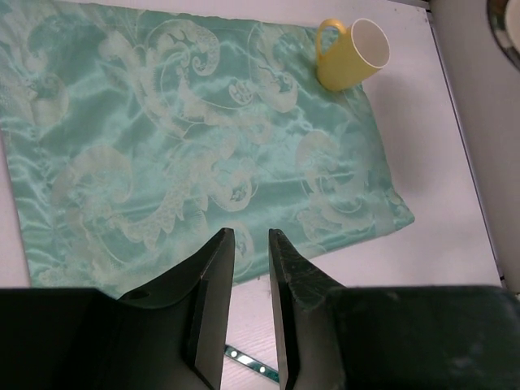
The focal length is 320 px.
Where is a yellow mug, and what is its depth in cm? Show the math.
Pixel: (354, 57)
Endpoints: (353, 23), (353, 85)
Apparent size = 85 − 23 = 62 px
Physical size ≈ 9.2 cm
Depth = focal length × physical size / apparent size = 320 × 9.2 / 62 = 47.5 cm
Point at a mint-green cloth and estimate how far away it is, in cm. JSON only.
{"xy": [159, 129], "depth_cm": 40.7}
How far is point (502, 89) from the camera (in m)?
0.691
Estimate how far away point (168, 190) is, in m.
0.400
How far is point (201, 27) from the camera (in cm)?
45.2
